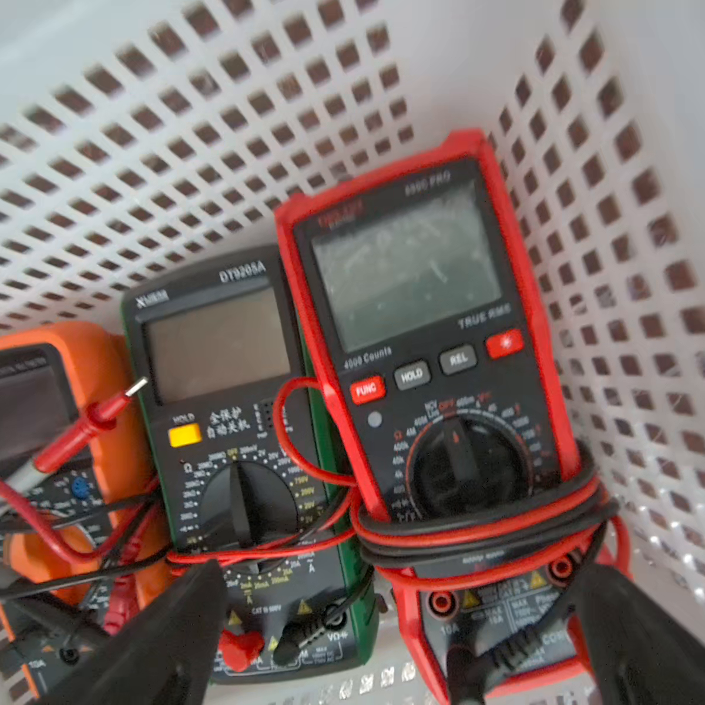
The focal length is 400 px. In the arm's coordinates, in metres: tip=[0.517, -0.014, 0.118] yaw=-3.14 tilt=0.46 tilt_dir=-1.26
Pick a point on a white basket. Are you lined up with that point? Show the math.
White basket: at (37, 108)
Spot straight below the gripper: (414, 526)
Error right in the picture ≈ -0.101 m
Error up in the picture ≈ 0.112 m
Picture right, in the arm's axes = (cos(yaw), sin(yaw)) = (cos(-3.14), sin(-3.14)) = (-1.000, -0.002)
Picture up, in the arm's axes = (-sin(yaw), cos(yaw)) = (0.002, -1.000)
Move = error right · picture right + error up · picture up = -0.101 · (-1.000, -0.002) + 0.112 · (0.002, -1.000) = (0.101, -0.112) m
New position = tip + move = (0.517, -0.014) + (0.101, -0.112) = (0.618, -0.126) m
Length of the move = √(0.101² + (-0.112)²) = 0.151 m
Lined up (within 0.02 m)? 0.151 ≥ 0.02, so no
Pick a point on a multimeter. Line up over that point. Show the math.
Multimeter: at (214, 339)
Spot straight below the gripper: (414, 526)
Error right in the picture ≈ -0.090 m
Error up in the picture ≈ 0.054 m
Picture right, in the arm's axes = (cos(yaw), sin(yaw)) = (cos(-3.14), sin(-3.14)) = (-1.000, -0.002)
Picture up, in the arm's axes = (-sin(yaw), cos(yaw)) = (0.002, -1.000)
Move = error right · picture right + error up · picture up = -0.090 · (-1.000, -0.002) + 0.054 · (0.002, -1.000) = (0.090, -0.054) m
New position = tip + move = (0.517, -0.014) + (0.090, -0.054) = (0.607, -0.068) m
Length of the move = √(0.090² + (-0.054)²) = 0.105 m
Lined up to begin with (within 0.02 m)? 0.105 ≥ 0.02, so no
